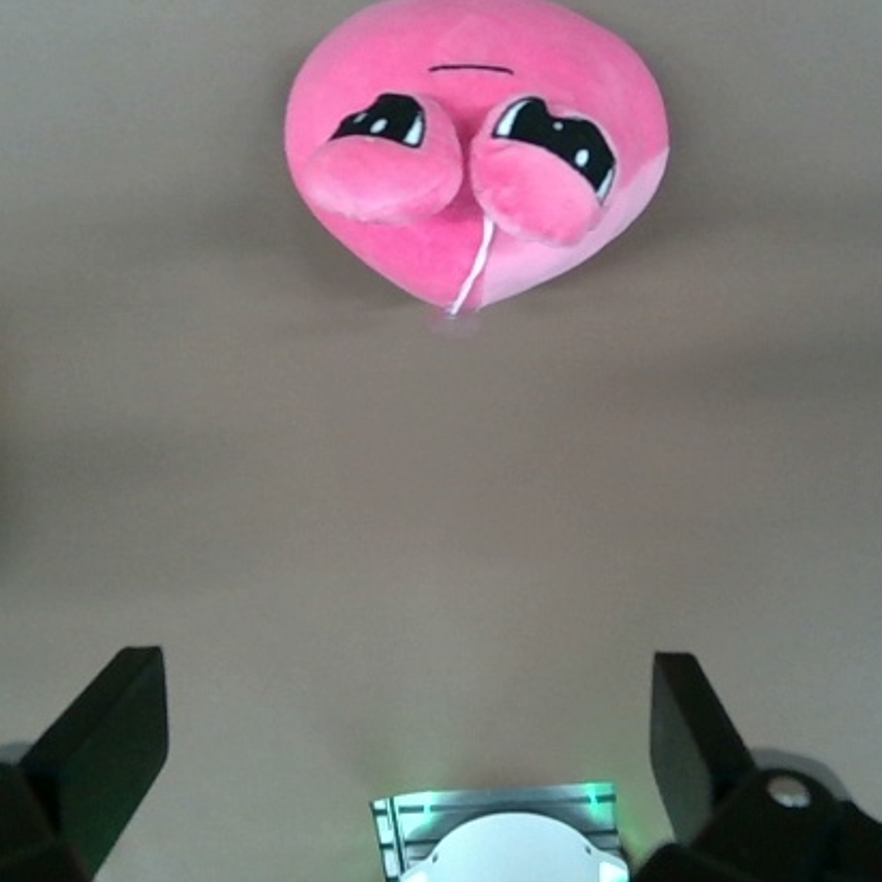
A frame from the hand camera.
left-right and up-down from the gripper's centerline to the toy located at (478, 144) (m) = right 0.015, up 0.127
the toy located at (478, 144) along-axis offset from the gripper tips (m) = 0.163
